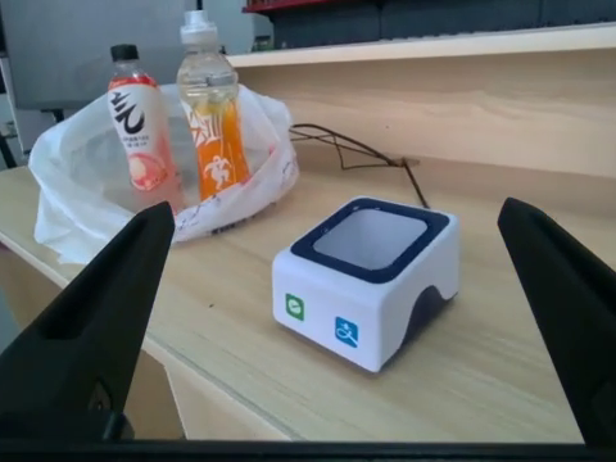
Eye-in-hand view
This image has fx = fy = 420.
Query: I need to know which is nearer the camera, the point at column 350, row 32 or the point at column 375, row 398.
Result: The point at column 375, row 398.
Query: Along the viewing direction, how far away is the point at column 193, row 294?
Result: 38.3 cm.
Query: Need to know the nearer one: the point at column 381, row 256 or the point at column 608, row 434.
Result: The point at column 608, row 434.
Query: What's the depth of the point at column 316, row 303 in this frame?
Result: 28.2 cm.
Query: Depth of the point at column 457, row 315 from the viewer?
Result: 31.6 cm.
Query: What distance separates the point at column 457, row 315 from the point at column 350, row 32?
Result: 209.2 cm.
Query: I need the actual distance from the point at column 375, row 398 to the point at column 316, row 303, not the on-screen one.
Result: 6.9 cm.
